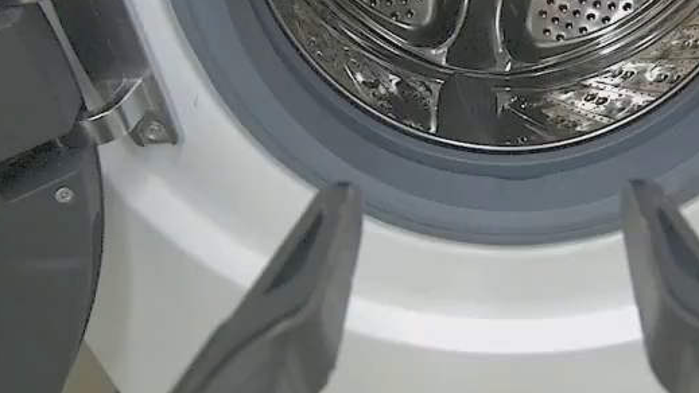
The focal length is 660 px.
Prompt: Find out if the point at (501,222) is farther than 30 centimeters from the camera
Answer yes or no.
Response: Yes.

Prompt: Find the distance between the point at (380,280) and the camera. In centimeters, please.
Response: The point at (380,280) sits about 44.3 centimeters away.

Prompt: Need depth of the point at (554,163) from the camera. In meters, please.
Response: The camera is 0.432 meters from the point at (554,163).

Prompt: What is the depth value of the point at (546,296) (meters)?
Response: Close to 0.426 meters.

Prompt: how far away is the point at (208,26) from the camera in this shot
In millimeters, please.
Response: It's about 348 millimeters away.

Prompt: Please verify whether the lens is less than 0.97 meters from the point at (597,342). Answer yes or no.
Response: Yes.

